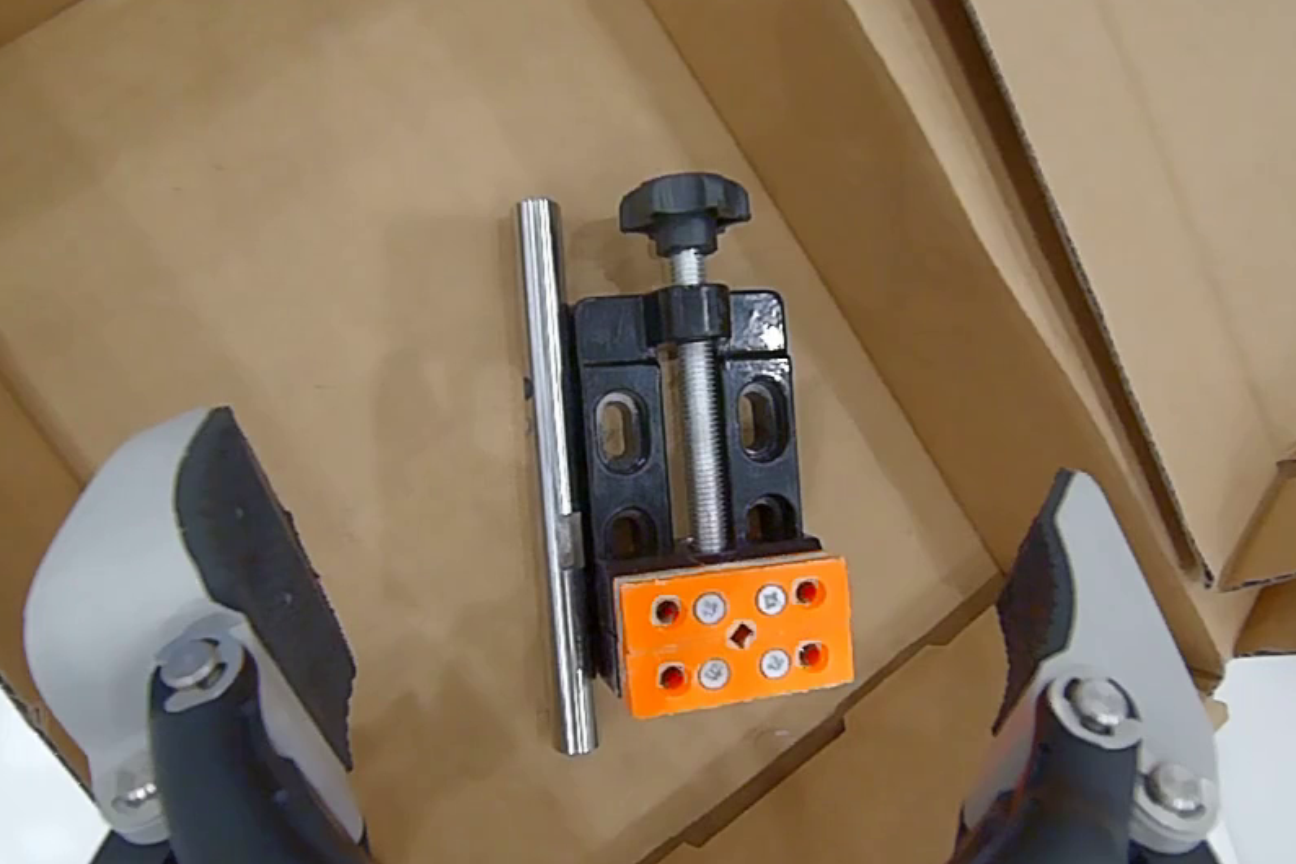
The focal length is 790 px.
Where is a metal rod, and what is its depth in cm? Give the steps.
Location: (537, 216)
Endpoints: (535, 197), (580, 755)
Size in the image = √((580 - 535)² + (755 - 197)²) = 560 px
Real size ≈ 15.0 cm
Depth = focal length · real size / size in the image = 790 · 15.0 / 560 = 21.2 cm
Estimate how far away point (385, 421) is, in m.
0.213
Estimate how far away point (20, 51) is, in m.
0.190
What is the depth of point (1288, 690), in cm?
27.9
